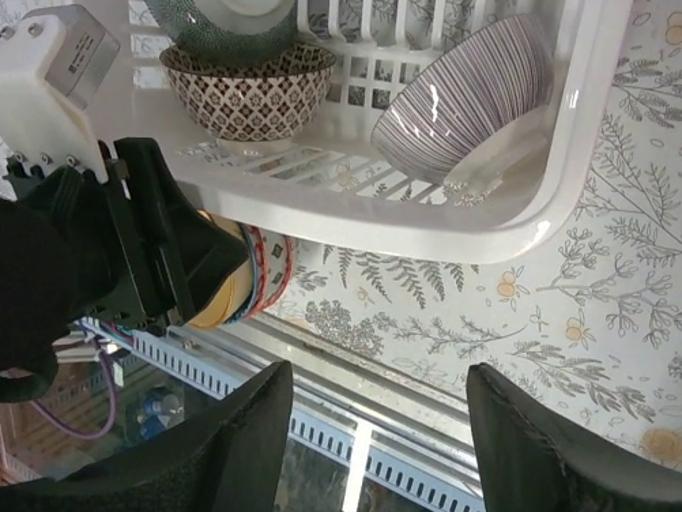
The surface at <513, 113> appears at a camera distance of 26.4 cm.
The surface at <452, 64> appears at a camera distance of 25.3 cm.
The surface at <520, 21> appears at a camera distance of 26.1 cm.
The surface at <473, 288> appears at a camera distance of 41.1 cm.
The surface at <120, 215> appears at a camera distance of 25.5 cm.
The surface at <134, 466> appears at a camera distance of 7.1 cm.
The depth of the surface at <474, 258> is 24.7 cm.
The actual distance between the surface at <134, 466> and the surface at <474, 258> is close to 20.0 cm.
